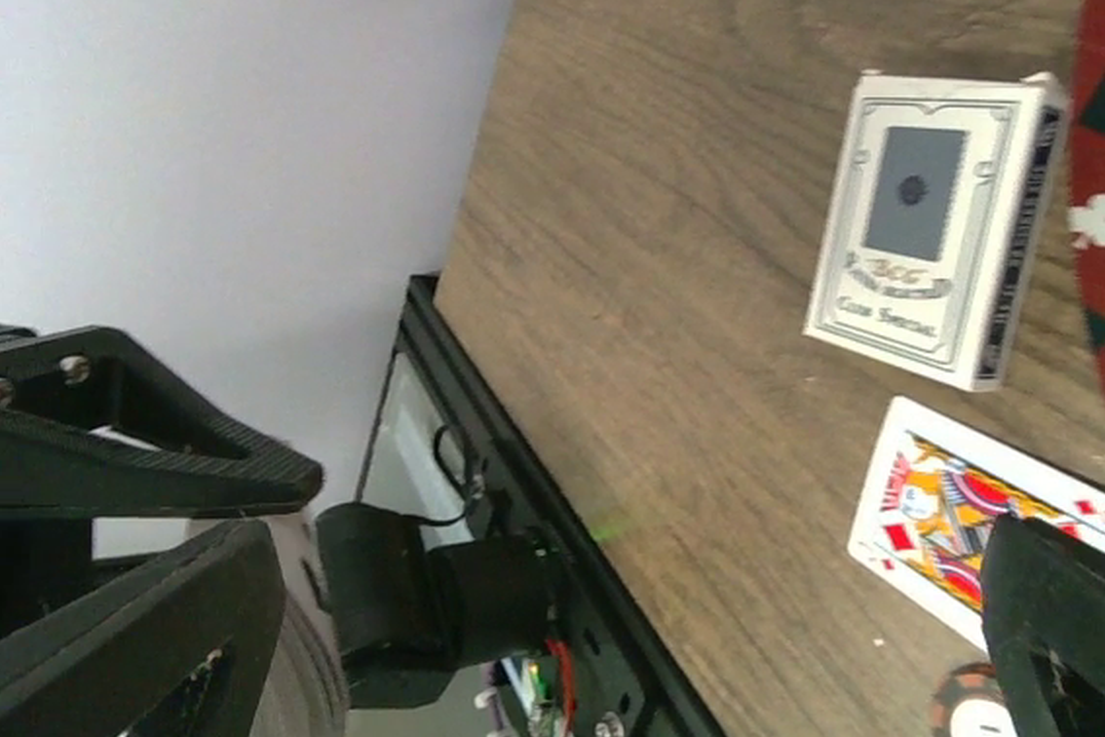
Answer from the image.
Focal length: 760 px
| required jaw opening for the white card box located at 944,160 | 6.5 cm. |
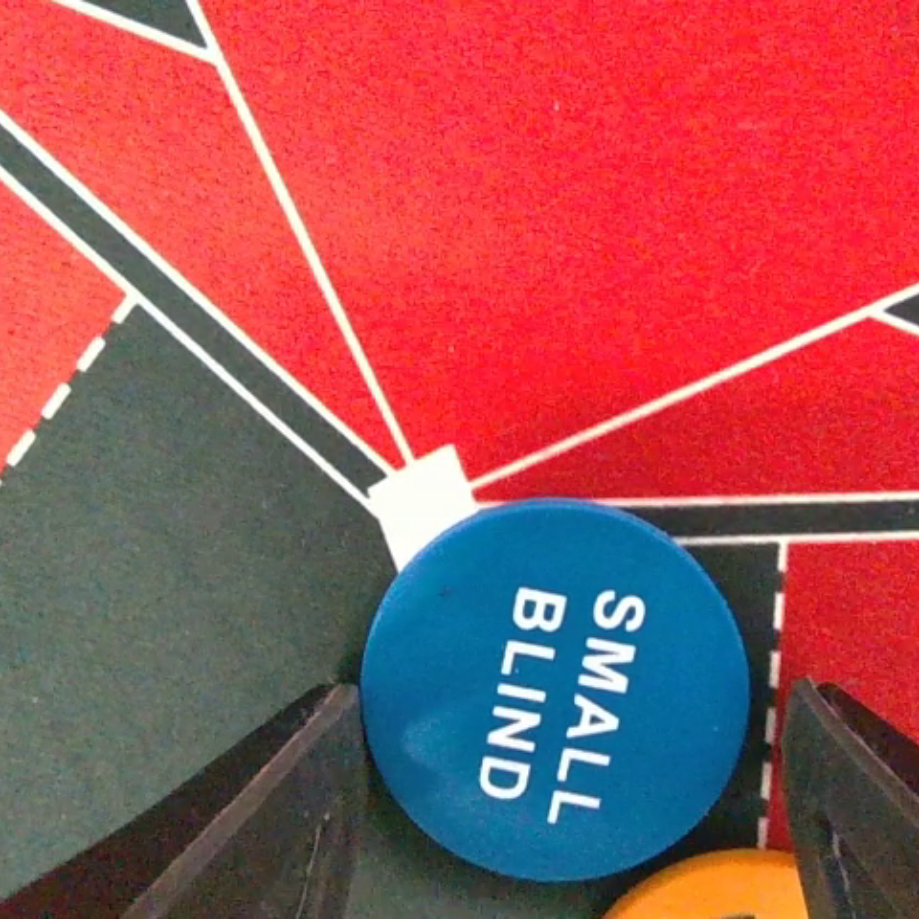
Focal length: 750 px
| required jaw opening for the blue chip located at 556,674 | 4.6 cm. |
